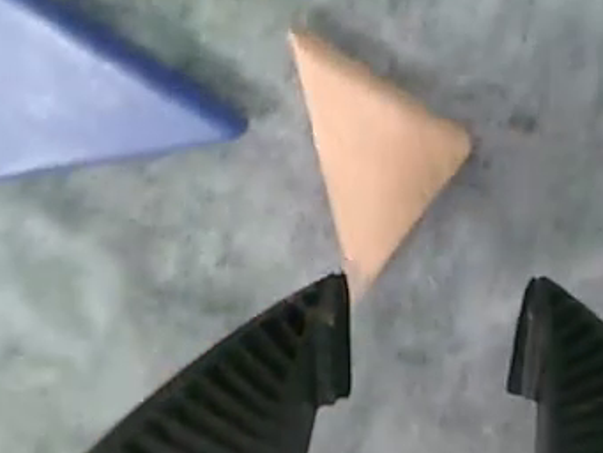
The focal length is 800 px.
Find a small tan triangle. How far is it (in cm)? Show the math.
Location: (379, 151)
Endpoints: (321, 167), (467, 132)
Span in pixels = sqrt((467 - 321)^2 + (167 - 132)^2) = 150 px
Actual span: about 2.4 cm
Depth = focal length * actual span / span in pixels = 800 * 2.4 / 150 = 12.8 cm
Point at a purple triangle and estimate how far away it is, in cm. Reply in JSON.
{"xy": [27, 87], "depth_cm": 12.5}
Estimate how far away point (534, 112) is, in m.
0.132
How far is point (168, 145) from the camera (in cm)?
12.8
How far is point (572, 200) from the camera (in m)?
0.138
